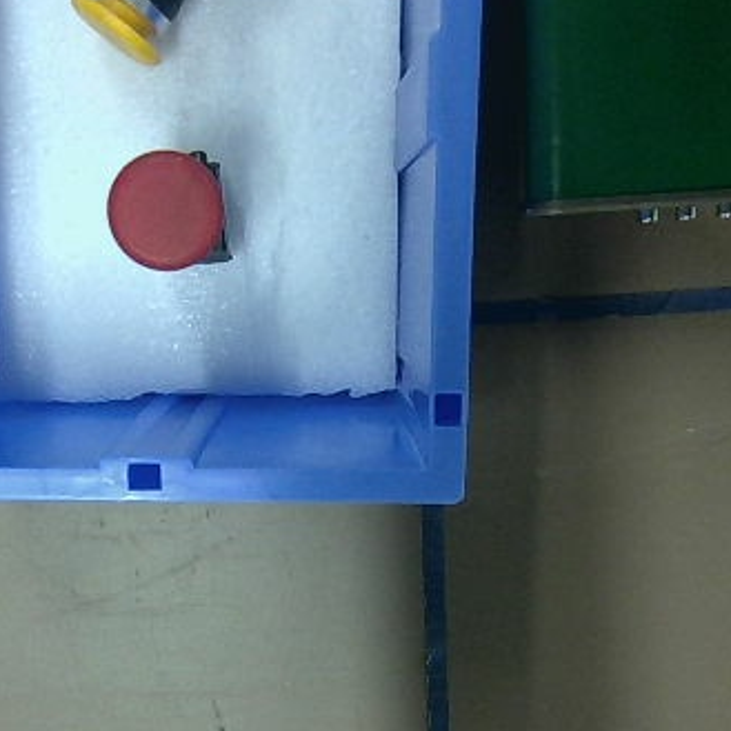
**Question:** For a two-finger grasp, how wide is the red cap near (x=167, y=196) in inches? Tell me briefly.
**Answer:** The red cap near (x=167, y=196) is approximately 1.4in in width.

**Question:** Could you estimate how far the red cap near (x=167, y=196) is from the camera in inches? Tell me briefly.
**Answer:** Along the camera's viewing axis, the red cap near (x=167, y=196) is 13.1in out.

